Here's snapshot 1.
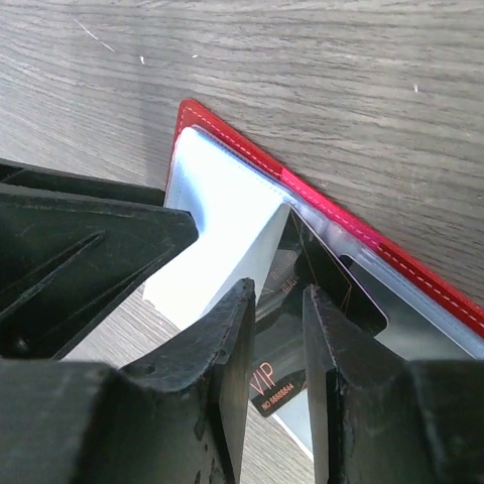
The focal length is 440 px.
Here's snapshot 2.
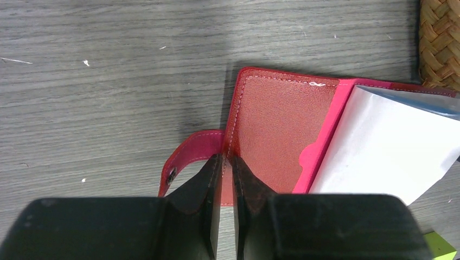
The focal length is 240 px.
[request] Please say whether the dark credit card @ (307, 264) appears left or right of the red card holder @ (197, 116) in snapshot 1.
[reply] Right
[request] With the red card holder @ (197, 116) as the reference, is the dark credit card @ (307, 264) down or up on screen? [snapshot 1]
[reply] Down
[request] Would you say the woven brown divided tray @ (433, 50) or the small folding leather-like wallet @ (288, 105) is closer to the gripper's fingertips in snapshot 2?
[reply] The small folding leather-like wallet
